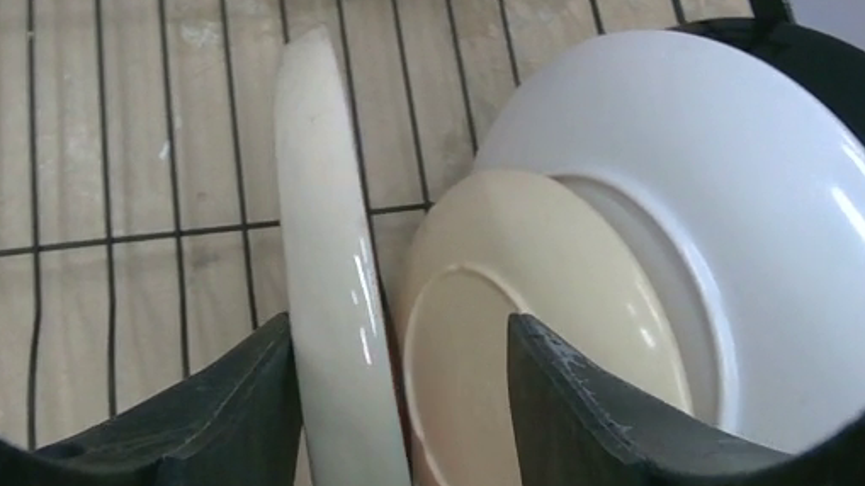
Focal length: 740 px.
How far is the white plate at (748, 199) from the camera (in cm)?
18.1
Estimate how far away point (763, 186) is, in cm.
18.5
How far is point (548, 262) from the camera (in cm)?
21.0
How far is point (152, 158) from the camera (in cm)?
32.1
